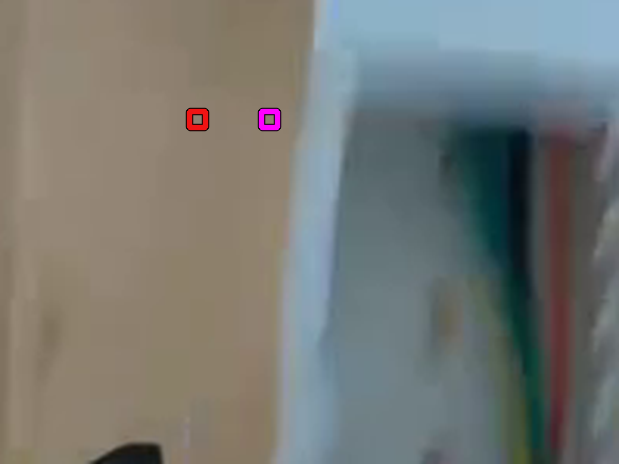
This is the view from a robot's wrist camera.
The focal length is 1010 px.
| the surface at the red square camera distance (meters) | 0.189 |
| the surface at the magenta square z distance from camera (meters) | 0.189 |
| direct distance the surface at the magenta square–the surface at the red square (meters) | 0.013 |
